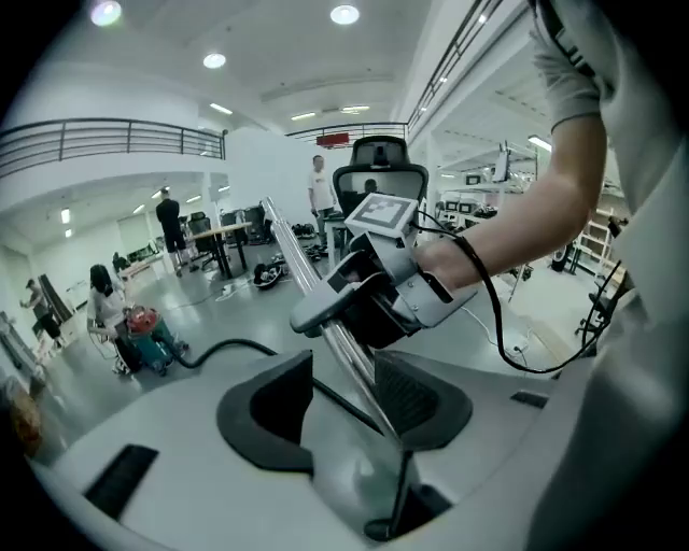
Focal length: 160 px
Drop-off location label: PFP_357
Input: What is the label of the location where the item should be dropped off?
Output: The item should go to the location labelled PFP_357.
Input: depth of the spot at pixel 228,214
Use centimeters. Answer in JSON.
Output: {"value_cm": 407}
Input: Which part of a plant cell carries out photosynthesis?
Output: The chloroplast
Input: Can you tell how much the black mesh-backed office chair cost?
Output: No, I can't tell its price from the photo.
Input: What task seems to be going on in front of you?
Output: Handling a metal tube with a hand-held gripper
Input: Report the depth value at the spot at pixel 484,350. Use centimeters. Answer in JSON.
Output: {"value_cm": 88}
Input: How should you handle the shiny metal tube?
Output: Grip it firmly and move it slowly
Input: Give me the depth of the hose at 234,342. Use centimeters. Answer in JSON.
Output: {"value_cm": 110}
